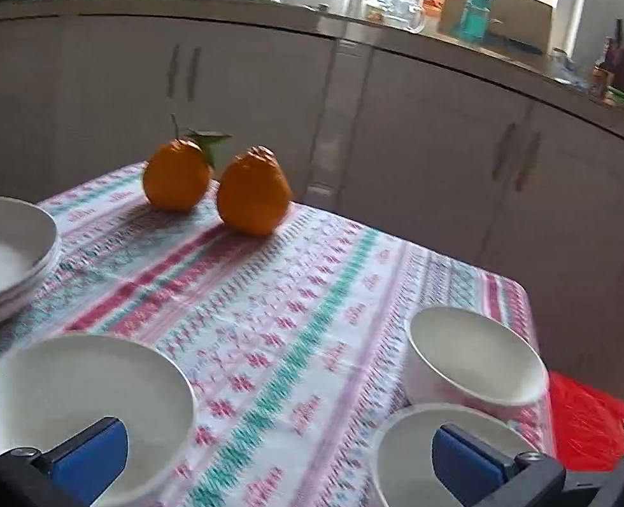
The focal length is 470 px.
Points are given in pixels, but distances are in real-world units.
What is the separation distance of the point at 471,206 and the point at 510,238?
12.4 centimetres

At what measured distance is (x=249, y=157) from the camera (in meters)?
0.477

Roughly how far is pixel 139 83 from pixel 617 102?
1.343m

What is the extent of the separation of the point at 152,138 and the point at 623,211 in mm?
1215

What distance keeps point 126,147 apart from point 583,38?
4.748ft

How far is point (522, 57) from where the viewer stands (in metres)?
1.251

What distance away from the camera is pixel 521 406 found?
260 mm

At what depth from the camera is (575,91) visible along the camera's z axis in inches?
34.70

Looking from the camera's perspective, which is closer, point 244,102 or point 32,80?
point 244,102

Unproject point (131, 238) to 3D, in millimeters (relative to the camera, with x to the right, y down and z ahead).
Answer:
(-178, -18, 448)

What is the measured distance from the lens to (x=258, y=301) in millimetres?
398

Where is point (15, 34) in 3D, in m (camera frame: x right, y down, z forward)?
(-0.905, -0.732, 1.166)

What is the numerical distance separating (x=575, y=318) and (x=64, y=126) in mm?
1536

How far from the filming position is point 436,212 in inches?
43.57

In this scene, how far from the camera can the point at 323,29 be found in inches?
38.88

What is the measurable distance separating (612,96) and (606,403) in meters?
1.139

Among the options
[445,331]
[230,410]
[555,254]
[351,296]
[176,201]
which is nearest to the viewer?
[230,410]

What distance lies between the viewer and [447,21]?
1.274m

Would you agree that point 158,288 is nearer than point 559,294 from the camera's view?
Yes

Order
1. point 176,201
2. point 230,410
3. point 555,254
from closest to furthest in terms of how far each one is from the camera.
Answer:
point 230,410 < point 176,201 < point 555,254

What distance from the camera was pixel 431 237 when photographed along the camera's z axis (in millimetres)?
1135

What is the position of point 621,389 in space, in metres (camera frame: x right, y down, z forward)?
(0.688, 0.271, 0.848)
